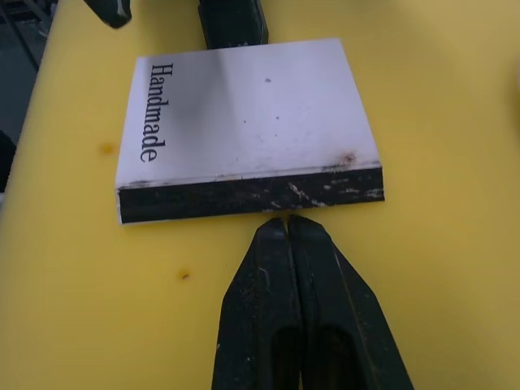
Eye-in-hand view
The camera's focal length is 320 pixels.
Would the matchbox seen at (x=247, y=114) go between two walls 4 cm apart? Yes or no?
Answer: no
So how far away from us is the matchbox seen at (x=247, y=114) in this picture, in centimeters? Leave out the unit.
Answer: 10.8
